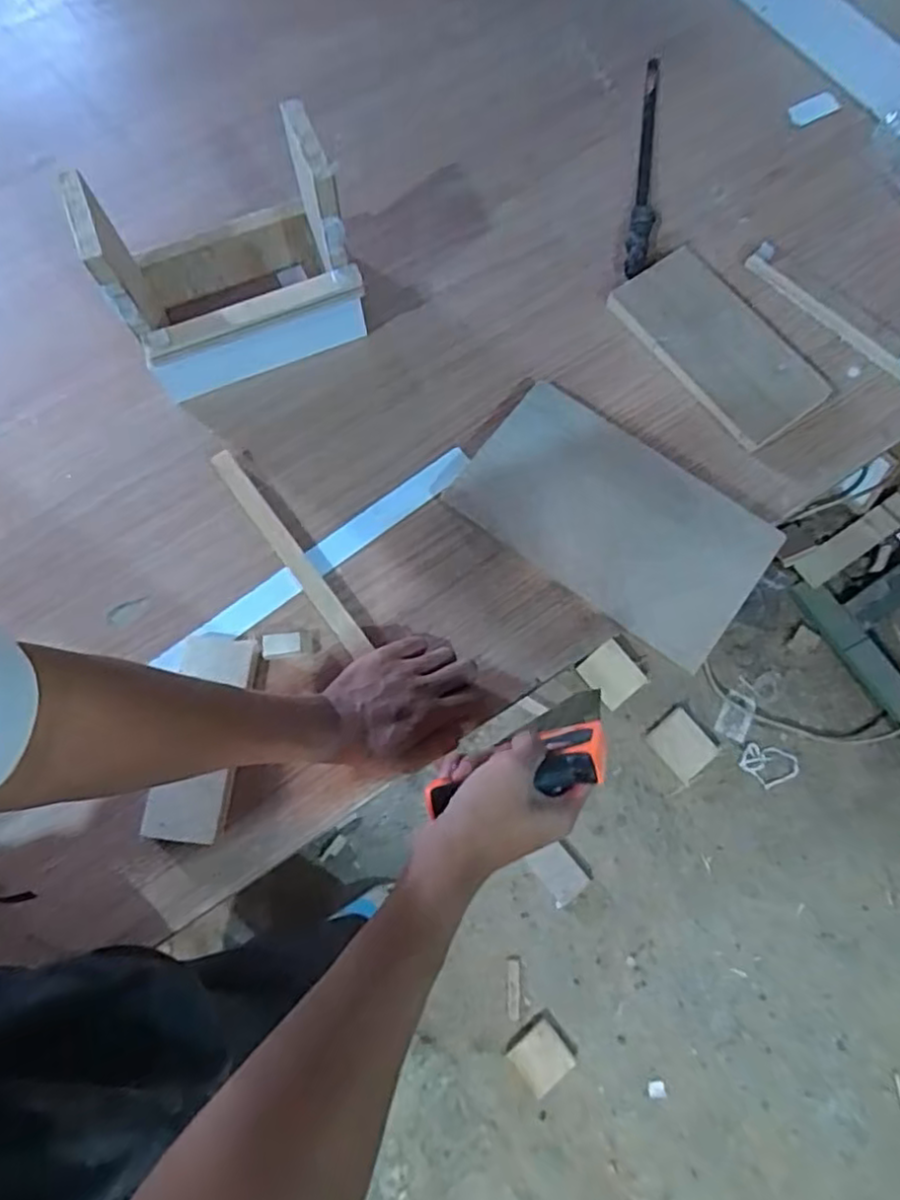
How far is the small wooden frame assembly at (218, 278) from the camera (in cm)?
63.0
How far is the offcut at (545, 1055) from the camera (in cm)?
117.9
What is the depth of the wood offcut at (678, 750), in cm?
130.5
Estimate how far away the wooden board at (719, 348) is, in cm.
65.3
